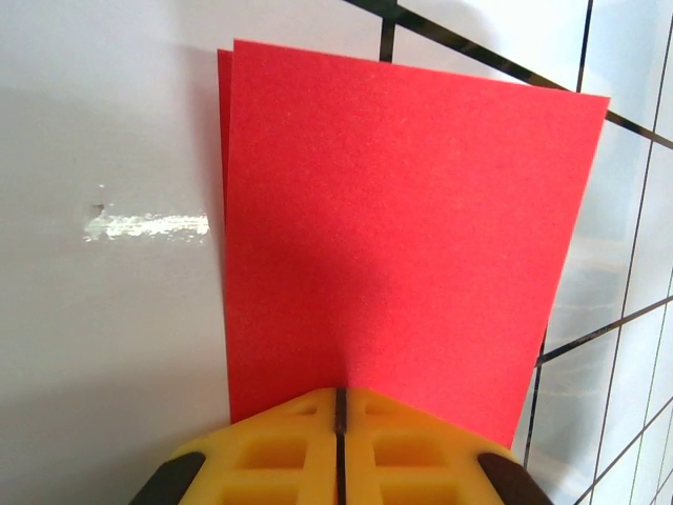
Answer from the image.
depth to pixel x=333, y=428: 7 cm
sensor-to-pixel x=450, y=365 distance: 10 cm
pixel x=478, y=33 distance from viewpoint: 11 cm
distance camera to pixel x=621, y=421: 27 cm
